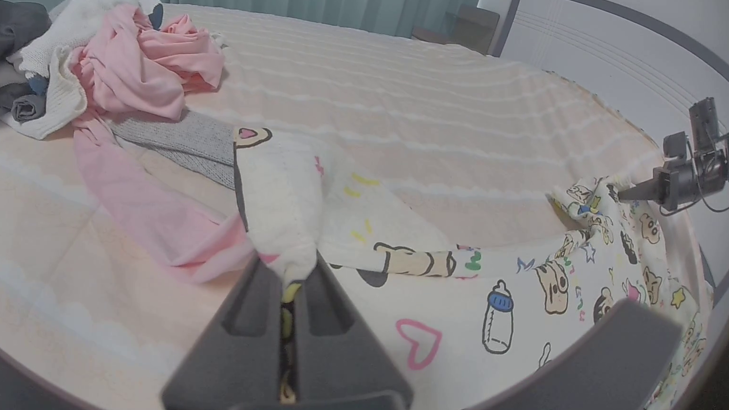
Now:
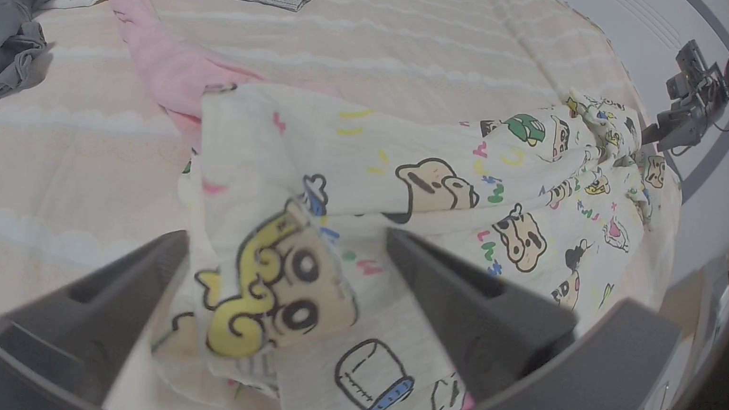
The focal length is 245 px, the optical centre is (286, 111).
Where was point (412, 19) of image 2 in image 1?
[473, 212]
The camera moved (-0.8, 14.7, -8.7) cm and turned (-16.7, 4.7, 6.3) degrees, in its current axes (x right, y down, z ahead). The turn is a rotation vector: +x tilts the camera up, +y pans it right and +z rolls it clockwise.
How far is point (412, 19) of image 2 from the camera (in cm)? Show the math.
Match in image 1: (473, 212)
Lens distortion: too large to triangulate
Depth ≈ 30.9 cm
